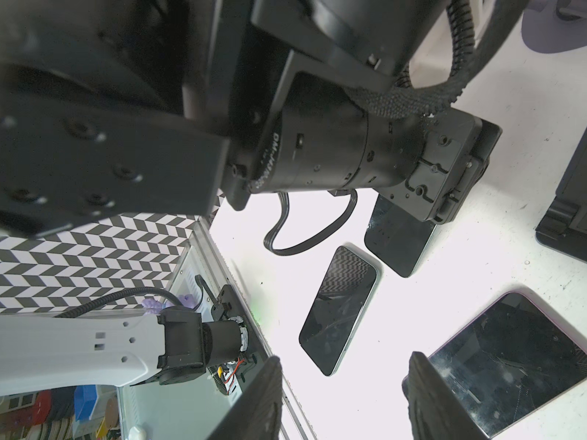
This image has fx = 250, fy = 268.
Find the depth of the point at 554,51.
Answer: approx. 0.192m
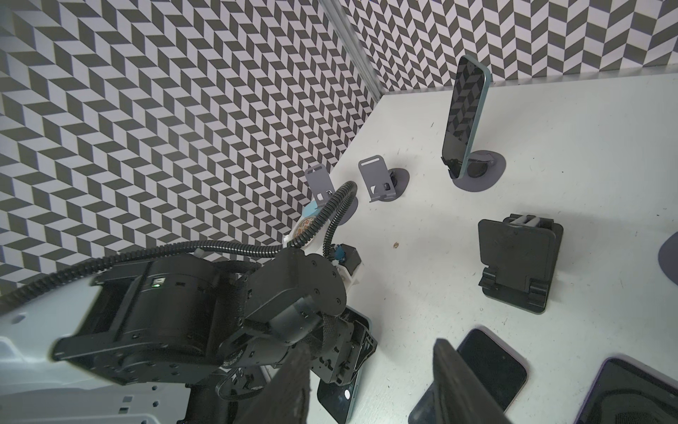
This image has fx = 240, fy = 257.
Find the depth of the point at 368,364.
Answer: approx. 0.364m
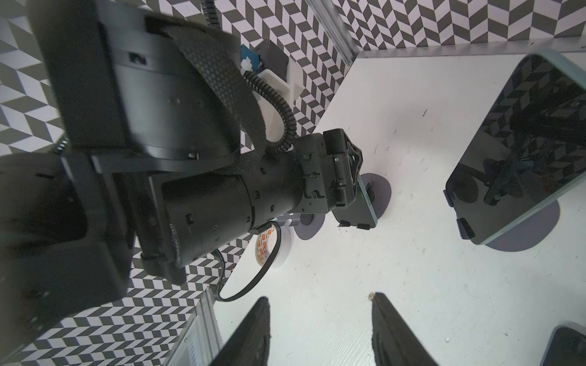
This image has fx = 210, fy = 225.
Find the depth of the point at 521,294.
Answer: approx. 0.206m
